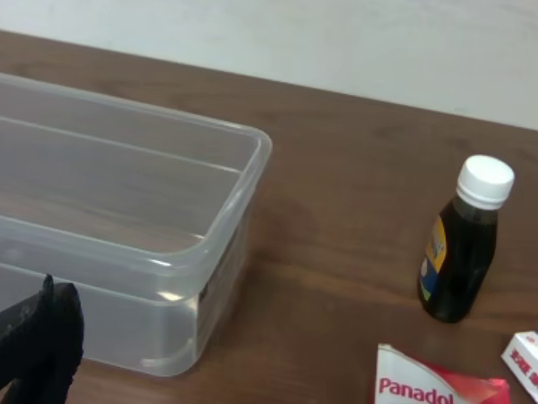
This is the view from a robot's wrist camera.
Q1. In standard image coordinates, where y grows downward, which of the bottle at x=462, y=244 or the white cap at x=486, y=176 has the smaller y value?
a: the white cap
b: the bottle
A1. a

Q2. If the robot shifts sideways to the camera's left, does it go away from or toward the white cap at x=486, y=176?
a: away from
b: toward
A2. a

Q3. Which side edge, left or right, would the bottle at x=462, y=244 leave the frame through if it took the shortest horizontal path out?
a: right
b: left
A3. a

